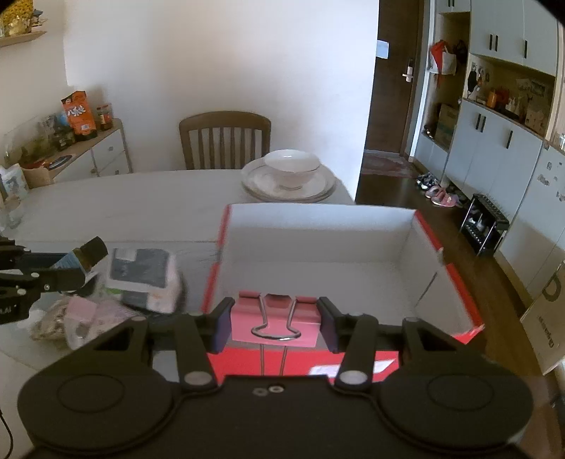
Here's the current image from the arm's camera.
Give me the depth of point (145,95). 1058 millimeters.
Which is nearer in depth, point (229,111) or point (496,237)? Point (229,111).
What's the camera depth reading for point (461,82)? 1767 millimeters.
